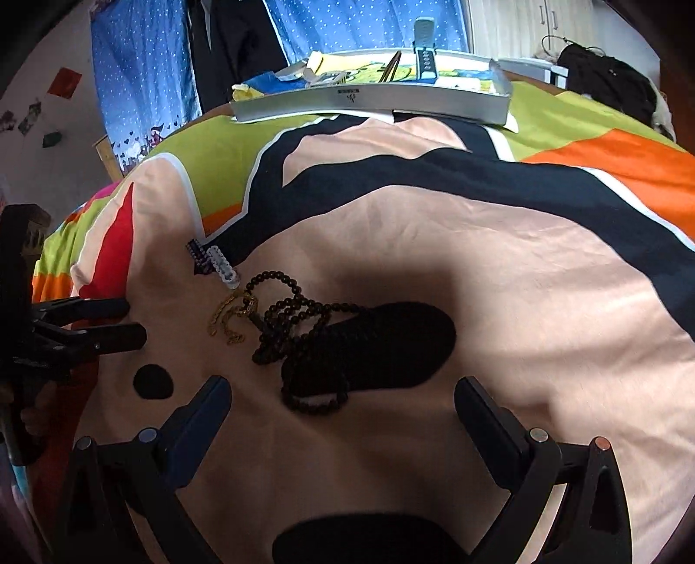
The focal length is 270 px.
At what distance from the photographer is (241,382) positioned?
0.492ft

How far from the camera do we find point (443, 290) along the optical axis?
0.15m

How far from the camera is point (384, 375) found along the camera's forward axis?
0.452 ft

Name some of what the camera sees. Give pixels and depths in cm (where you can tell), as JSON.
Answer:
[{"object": "long silver tray", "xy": [369, 102], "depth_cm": 22.5}, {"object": "beaded necklace", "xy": [299, 313]}, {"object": "gold chain", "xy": [249, 306]}]

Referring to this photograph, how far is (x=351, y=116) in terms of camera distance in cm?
24.8

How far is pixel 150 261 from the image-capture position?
0.754ft

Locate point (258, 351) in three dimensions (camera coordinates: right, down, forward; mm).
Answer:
(-56, 32, 168)

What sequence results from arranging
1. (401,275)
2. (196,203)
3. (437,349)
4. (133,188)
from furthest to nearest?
(133,188) → (196,203) → (401,275) → (437,349)

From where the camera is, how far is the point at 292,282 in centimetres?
18.7

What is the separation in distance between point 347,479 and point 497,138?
29.3 cm

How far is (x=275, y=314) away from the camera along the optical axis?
188 millimetres

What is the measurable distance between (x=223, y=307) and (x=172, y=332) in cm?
4.8

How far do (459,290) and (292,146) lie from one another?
7.75 inches

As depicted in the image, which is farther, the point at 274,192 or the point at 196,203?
the point at 196,203

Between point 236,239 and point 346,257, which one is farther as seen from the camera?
point 236,239

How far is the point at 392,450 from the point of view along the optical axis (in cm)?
10.4

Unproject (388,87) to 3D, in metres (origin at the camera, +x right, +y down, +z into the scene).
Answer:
(0.045, -0.211, 0.197)

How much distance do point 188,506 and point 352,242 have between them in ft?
0.62
